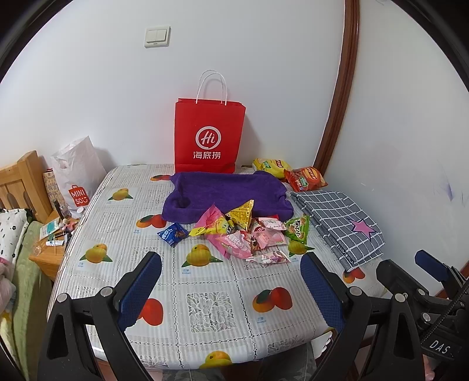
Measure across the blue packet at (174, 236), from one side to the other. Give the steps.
Physical size ≈ 4.6 cm
Edge pixels: (168, 226), (179, 242)
Size in the image = √((179 − 168)² + (242 − 226)²) = 19 px
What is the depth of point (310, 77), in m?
0.580
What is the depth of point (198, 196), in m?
0.549
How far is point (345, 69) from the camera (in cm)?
52.1
